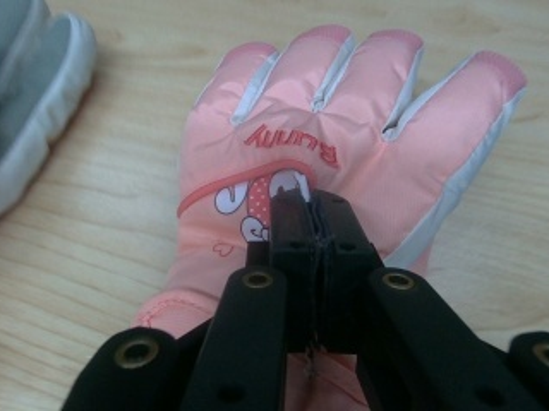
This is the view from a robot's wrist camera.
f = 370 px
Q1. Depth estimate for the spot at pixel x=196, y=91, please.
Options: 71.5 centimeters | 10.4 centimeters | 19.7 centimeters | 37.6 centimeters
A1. 19.7 centimeters

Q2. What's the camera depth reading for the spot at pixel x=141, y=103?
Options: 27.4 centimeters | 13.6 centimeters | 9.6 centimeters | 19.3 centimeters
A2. 19.3 centimeters

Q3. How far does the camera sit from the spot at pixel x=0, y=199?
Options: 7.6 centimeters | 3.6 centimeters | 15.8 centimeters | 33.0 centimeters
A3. 15.8 centimeters

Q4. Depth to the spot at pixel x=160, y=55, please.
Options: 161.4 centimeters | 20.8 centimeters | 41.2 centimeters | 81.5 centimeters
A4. 20.8 centimeters

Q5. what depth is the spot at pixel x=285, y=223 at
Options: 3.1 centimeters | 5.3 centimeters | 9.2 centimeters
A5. 9.2 centimeters

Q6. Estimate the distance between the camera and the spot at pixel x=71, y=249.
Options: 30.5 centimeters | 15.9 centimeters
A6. 15.9 centimeters

